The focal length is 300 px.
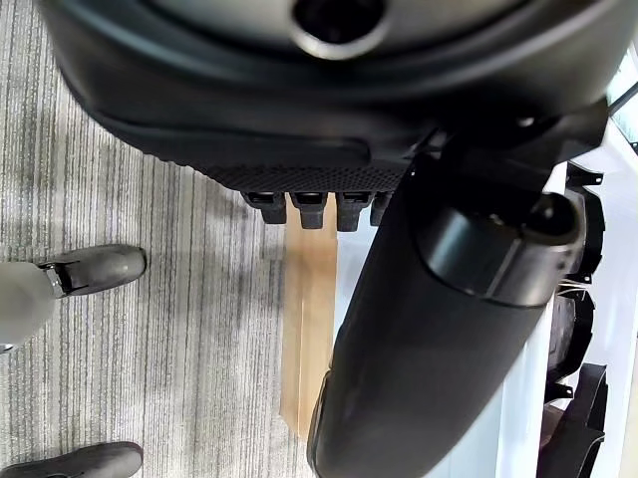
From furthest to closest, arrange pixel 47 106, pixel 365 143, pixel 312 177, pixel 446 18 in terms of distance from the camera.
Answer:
pixel 47 106, pixel 312 177, pixel 365 143, pixel 446 18

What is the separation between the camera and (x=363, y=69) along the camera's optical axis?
0.05 metres

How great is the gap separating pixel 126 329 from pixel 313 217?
0.50 m

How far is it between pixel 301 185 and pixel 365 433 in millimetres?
83

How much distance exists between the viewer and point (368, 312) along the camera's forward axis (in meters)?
0.09

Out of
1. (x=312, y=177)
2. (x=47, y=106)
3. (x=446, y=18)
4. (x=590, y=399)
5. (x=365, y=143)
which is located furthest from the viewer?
(x=47, y=106)

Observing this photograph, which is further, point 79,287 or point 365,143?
point 79,287

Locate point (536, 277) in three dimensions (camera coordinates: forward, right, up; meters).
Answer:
(0.065, 0.044, -0.006)

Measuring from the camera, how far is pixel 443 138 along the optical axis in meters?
0.06

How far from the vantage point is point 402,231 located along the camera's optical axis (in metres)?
0.08

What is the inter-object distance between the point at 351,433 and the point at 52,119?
605 millimetres

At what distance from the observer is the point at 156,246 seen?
0.52m

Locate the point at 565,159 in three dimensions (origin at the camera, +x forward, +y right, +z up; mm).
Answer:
(60, 46, 18)

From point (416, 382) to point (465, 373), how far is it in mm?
13

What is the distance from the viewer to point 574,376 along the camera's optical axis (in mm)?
406

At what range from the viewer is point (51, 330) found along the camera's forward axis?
0.46 m

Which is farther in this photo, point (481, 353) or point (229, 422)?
point (229, 422)

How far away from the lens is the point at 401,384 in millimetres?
86

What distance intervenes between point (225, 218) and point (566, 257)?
57.1 centimetres

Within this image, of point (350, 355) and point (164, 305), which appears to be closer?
point (350, 355)

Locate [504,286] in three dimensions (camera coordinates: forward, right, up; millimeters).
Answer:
(67, 38, -8)

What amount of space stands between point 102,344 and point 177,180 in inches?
11.79

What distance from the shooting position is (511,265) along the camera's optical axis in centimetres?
6.4
